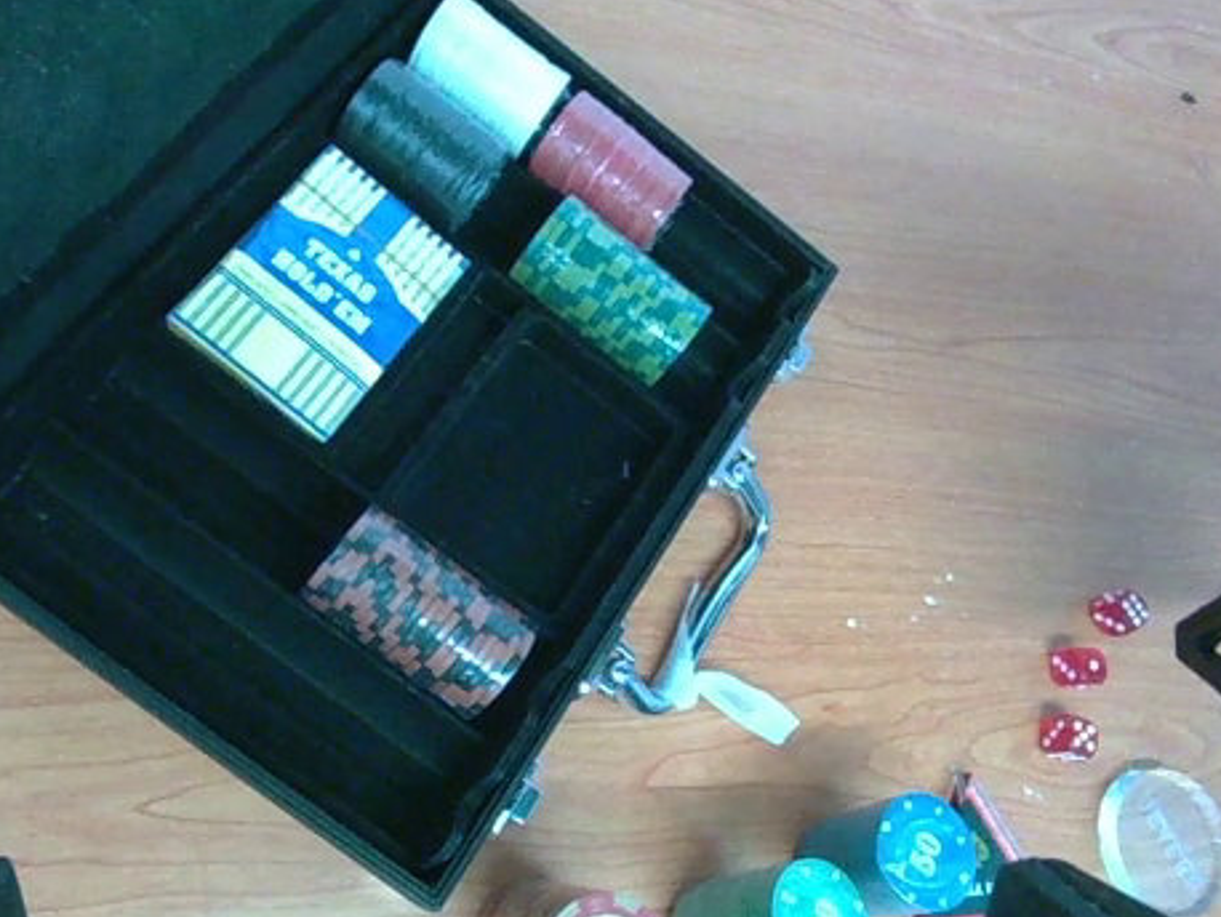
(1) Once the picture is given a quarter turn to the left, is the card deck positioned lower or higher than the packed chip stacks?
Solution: lower
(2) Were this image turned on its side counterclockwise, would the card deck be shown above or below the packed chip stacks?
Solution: below
